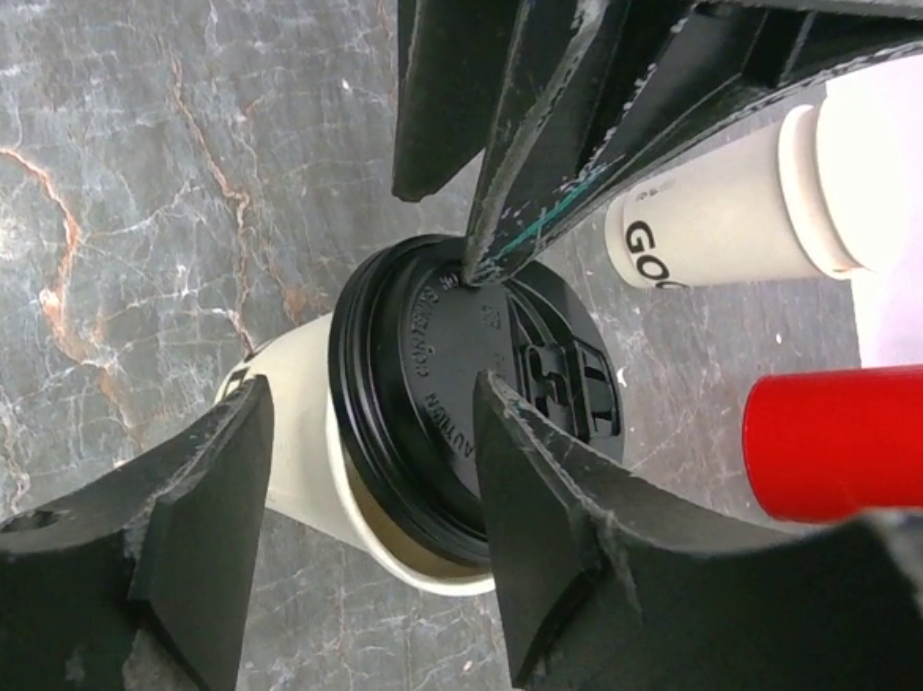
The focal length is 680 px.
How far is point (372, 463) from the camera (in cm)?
15.0
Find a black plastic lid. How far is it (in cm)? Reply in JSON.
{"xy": [426, 329], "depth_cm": 16.2}
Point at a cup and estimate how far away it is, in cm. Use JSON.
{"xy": [783, 206], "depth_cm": 31.4}
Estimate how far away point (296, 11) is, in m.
0.30
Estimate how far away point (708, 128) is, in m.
0.16
